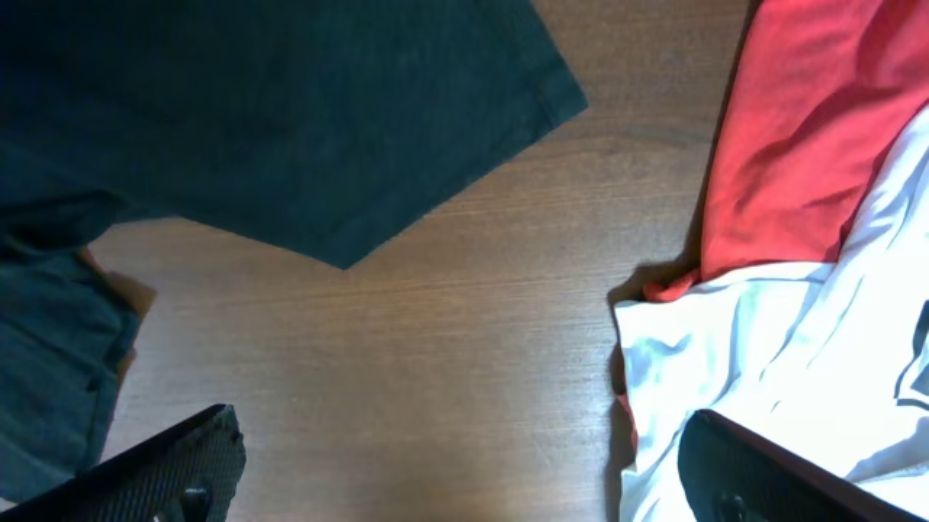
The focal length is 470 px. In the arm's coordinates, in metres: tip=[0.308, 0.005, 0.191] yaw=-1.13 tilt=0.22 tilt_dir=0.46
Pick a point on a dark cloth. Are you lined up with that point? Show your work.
Dark cloth: pixel (288, 121)
Going straight down, the gripper lands at: (463, 247)
Error right in the picture ≈ -0.104 m
Error up in the picture ≈ 0.075 m
Picture right, in the arm's axes = (cos(yaw), sin(yaw)) = (cos(-1.13), sin(-1.13)) = (0.427, -0.904)
Picture up, in the arm's axes = (-sin(yaw), cos(yaw)) = (0.904, 0.427)
Move = error right × picture right + error up × picture up = -0.104 × (0.427, -0.904) + 0.075 × (0.904, 0.427) = (0.023, 0.126) m
Target = tip + move = (0.308, 0.005) + (0.023, 0.126) = (0.331, 0.131) m
Distance to move = √(0.023² + 0.126²) = 0.128 m
Lined up (within 0.02 m)? 0.128 ≥ 0.02, so no
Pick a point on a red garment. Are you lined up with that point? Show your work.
Red garment: pixel (831, 89)
Going straight down, the gripper lands at: (463, 247)
Error right in the picture ≈ 0.201 m
Error up in the picture ≈ 0.093 m
Picture right, in the arm's axes = (cos(yaw), sin(yaw)) = (cos(-1.13), sin(-1.13)) = (0.427, -0.904)
Picture up, in the arm's axes = (-sin(yaw), cos(yaw)) = (0.904, 0.427)
Move = error right × picture right + error up × picture up = 0.201 × (0.427, -0.904) + 0.093 × (0.904, 0.427) = (0.170, -0.142) m
Target = tip + move = (0.308, 0.005) + (0.170, -0.142) = (0.478, -0.137) m
Distance to move = √(0.170² + (-0.142)²) = 0.222 m
Lined up (within 0.02 m)? 0.222 ≥ 0.02, so no
